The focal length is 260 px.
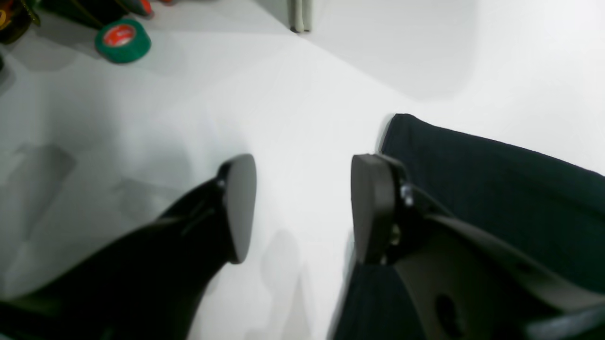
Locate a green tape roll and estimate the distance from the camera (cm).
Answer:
[122,40], 29.9 cm

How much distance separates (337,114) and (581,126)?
216mm

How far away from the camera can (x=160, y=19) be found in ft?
1.103

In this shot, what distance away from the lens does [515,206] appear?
203mm

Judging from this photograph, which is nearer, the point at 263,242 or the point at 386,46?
the point at 263,242

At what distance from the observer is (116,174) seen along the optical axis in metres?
0.242

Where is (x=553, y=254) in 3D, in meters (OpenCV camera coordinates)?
(0.183, 0.061, 0.188)

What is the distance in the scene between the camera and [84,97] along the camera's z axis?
28.8cm

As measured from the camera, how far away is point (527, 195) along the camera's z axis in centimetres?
20.5

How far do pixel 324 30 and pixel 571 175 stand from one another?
276 millimetres

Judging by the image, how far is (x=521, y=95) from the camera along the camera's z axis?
0.791ft

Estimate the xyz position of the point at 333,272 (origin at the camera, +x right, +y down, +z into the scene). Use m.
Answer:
(0.019, 0.074, 0.192)

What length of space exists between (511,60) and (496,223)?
0.176 meters

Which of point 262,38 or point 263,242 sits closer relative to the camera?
point 263,242

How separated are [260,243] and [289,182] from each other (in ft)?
0.186

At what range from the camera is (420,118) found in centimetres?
24.0

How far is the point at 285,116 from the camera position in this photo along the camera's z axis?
254mm
